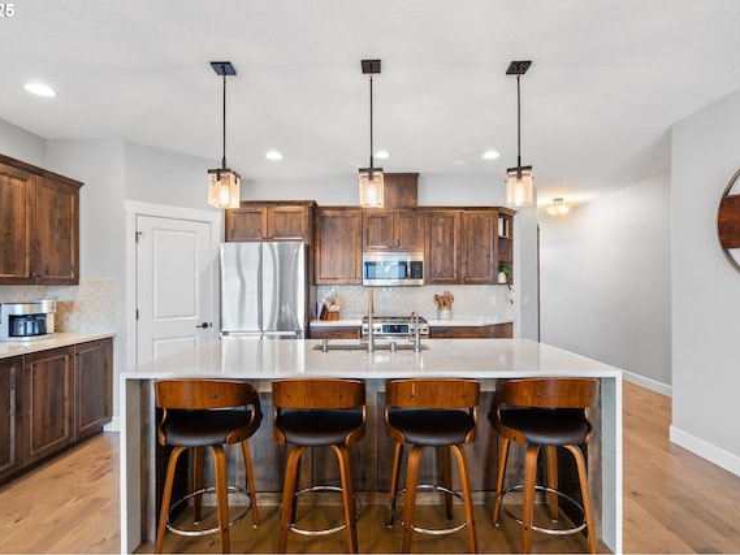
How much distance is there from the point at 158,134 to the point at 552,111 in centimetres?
338

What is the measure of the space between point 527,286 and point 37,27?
17.2ft

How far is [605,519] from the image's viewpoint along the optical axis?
7.00 ft

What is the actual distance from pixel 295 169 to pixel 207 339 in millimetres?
2151

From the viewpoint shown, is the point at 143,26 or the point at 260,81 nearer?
the point at 143,26

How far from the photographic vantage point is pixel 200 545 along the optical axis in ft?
7.07

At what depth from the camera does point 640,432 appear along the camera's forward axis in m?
3.78

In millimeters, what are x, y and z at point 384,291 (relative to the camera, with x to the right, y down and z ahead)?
(182, 182, 5383)

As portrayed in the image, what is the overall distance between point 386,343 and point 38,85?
297 centimetres

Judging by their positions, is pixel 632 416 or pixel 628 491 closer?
pixel 628 491

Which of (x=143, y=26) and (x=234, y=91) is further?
(x=234, y=91)

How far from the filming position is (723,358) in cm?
310

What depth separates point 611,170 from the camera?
191 inches

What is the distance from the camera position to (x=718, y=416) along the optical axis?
10.3ft

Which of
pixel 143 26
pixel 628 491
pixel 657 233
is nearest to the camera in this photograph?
pixel 143 26

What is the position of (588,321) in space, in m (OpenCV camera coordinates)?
(3.32, 0.67, 6.40)

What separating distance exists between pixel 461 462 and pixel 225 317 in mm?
3223

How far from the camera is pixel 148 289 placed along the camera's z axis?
410 cm

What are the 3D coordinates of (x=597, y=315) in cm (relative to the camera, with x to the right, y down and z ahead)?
(334, 55, 618)

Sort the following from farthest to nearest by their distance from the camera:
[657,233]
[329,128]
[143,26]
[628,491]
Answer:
[657,233] → [329,128] → [628,491] → [143,26]

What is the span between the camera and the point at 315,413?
7.21 feet

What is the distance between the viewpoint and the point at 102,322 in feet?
12.9

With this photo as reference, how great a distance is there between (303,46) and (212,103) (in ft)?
3.63
